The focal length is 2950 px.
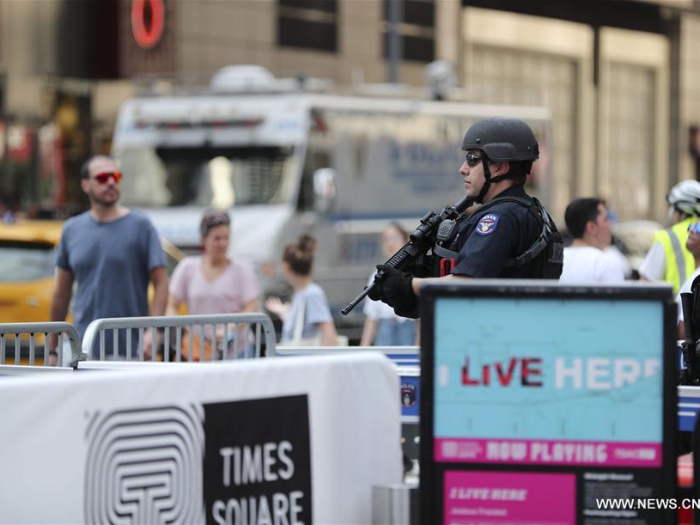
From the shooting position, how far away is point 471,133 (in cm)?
1070

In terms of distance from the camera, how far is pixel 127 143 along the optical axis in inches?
1374

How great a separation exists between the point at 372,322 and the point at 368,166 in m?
13.8

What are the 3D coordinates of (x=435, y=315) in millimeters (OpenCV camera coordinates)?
(225, 139, 7719)

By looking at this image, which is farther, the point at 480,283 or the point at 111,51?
the point at 111,51

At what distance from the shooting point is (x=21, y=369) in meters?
10.5

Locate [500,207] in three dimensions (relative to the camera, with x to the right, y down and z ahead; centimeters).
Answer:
(53, -19, 1041)

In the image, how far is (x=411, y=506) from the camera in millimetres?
7930

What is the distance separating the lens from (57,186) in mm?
60422

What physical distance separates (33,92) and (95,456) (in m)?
53.2

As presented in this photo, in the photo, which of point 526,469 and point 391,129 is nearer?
point 526,469

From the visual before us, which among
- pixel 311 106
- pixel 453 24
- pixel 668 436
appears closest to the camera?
pixel 668 436

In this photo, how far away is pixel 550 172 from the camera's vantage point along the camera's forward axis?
148 feet

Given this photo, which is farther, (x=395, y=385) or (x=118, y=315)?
(x=118, y=315)

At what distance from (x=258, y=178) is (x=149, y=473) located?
26605 millimetres

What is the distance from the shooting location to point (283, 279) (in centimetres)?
3231

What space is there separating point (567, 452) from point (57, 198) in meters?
53.3

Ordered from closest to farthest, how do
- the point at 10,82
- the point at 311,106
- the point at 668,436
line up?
the point at 668,436
the point at 311,106
the point at 10,82

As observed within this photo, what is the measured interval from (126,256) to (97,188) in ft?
1.48

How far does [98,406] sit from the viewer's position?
283 inches

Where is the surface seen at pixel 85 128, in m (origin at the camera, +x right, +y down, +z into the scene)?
(-5.67, -2.87, 63.20)

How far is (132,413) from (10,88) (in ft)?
170

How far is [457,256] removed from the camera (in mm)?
10579
